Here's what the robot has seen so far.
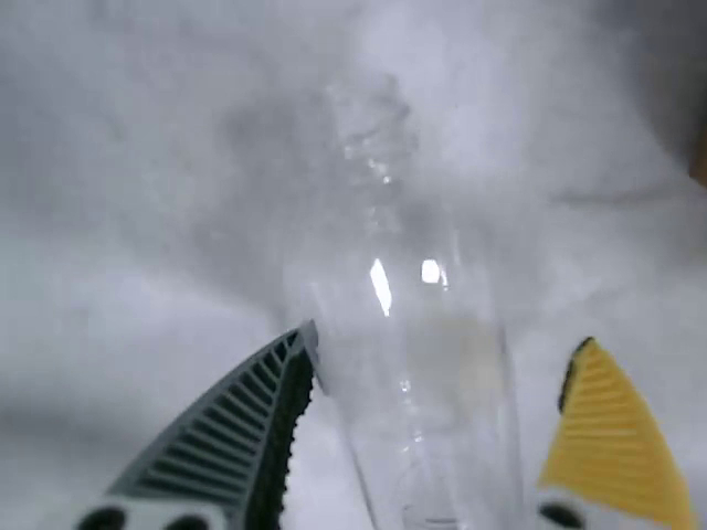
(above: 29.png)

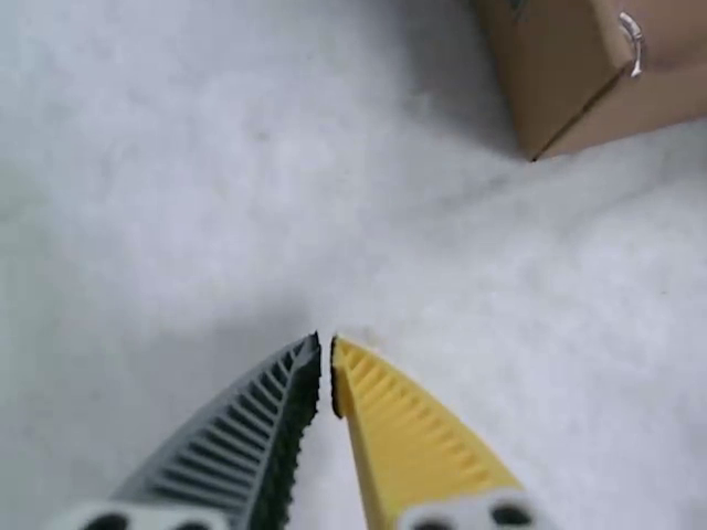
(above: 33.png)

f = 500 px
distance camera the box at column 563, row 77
About 5.1 inches
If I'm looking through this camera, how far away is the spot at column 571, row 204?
About 6.6 inches
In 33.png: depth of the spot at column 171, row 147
About 6.7 inches
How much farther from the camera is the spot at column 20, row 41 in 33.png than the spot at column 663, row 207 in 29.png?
2.3 inches
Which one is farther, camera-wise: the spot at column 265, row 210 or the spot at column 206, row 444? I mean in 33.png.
The spot at column 265, row 210
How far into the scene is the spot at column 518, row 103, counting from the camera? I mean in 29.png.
About 4.3 inches
